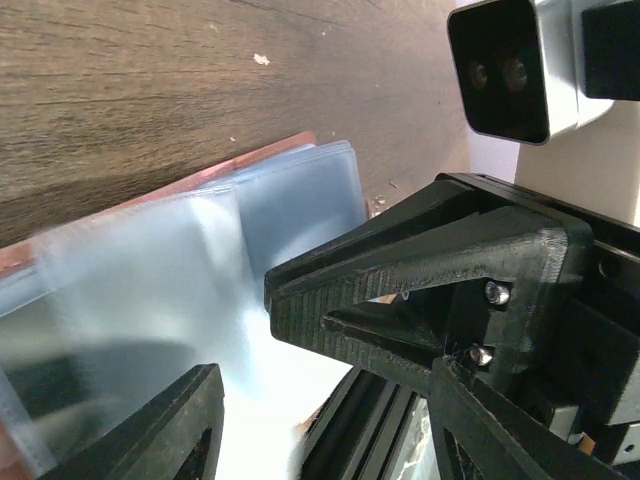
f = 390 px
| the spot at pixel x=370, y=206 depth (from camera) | 24.6 centimetres |
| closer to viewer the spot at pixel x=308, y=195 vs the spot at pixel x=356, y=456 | the spot at pixel x=308, y=195 |
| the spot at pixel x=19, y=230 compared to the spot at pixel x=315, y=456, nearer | the spot at pixel x=19, y=230 |
